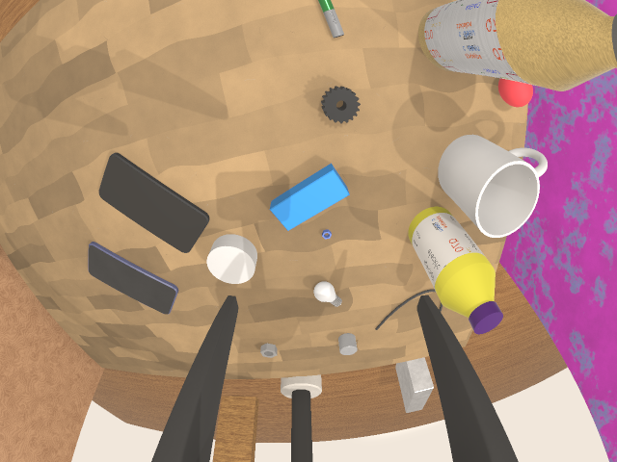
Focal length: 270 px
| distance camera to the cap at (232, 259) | 12.1 inches. |
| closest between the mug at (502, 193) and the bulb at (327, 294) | The mug. |
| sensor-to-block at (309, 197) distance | 10.6 inches. |
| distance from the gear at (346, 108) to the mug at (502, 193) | 7.8 inches. |
